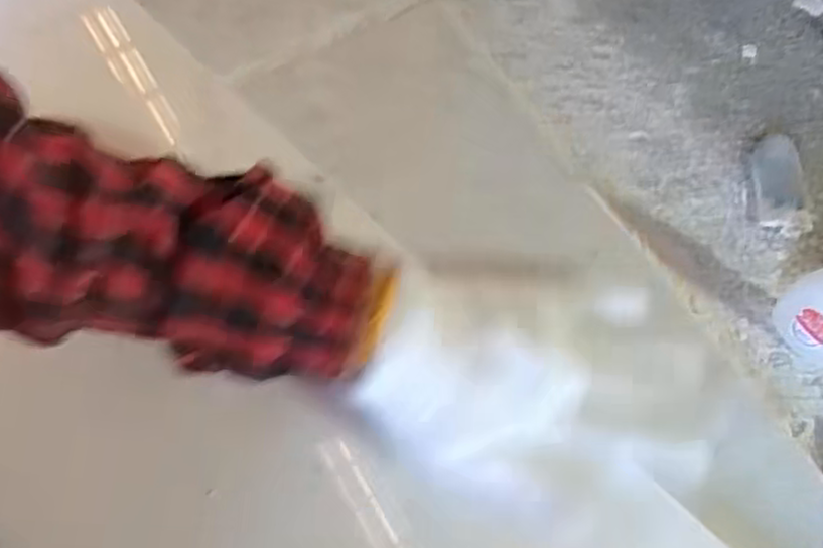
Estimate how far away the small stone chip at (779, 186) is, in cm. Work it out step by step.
Endpoints: (771, 133), (780, 227)
Real span: about 5.5 cm
Span in pixels = sqrt((780 - 771)^2 + (227 - 133)^2) = 94 px
Focal length: about 730 px
Distance from the camera = focal length * real span / span in pixels = 730 * 5.5 / 94 = 42.7 cm
